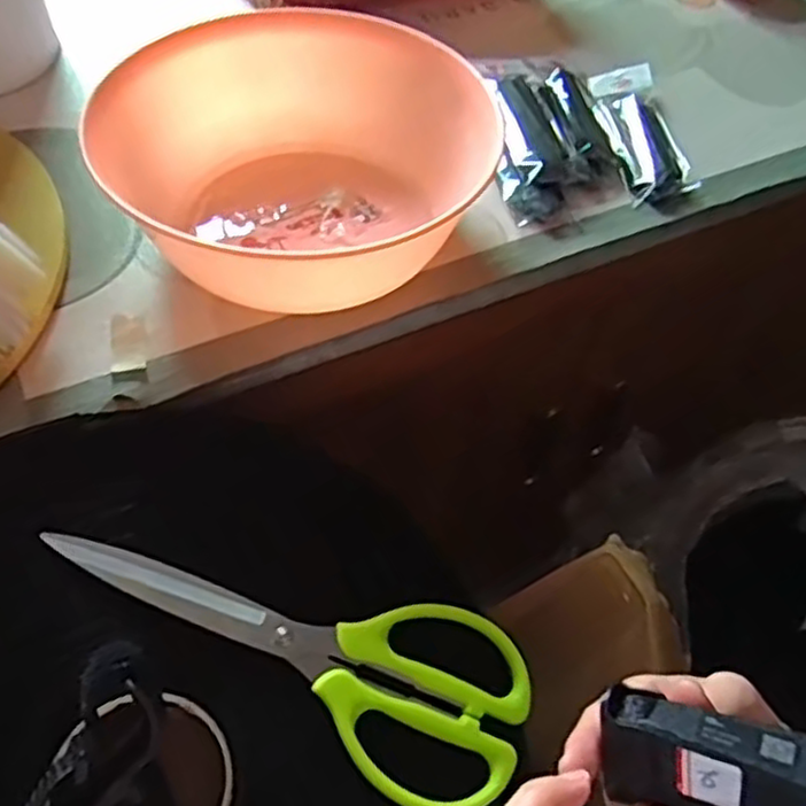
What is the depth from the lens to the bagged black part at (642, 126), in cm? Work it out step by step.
Edge pixels: (613, 69), (667, 199)
Real size across the view ~ 10.8 cm
Size in pixels = sqrt((667 - 613)**2 + (199 - 69)**2) = 141 px
Focal length ~ 800 px
Depth = focal length * real size / size in pixels = 800 * 10.8 / 141 = 61.3 cm
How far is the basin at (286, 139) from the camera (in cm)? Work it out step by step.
Edge pixels: (80, 150), (503, 150)
Real size across the view ~ 27.2 cm
Size in pixels = 503 - 80 = 423 px
Depth = focal length * real size / size in pixels = 800 * 27.2 / 423 = 51.4 cm
